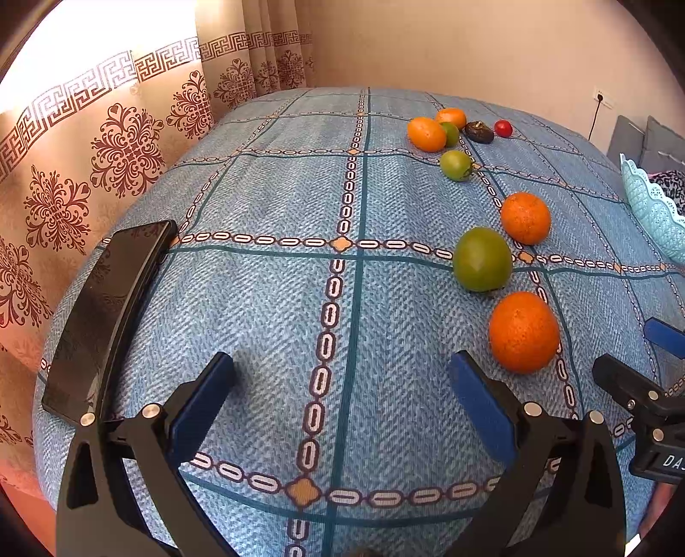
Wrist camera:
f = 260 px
**In this picture, how far from the camera is the spot at pixel (469,203)?**
18.7 centimeters

**In this picture, how far from the camera is the spot at pixel (481,383)?**
7.9 centimeters

**In this picture, how far from the camera is the spot at pixel (495,324)?**
10.3 centimeters

**In this picture, how far from the camera is the spot at pixel (329,77)?**
94.5 centimeters

**In this picture, how far from the camera is the spot at pixel (435,345)?**
11.7 centimeters

**In this picture, how far from the camera is the spot at pixel (406,496)?**
7.5 centimeters

**how far apart the spot at pixel (395,178) and the spot at pixel (469,203)**
6.3 centimeters

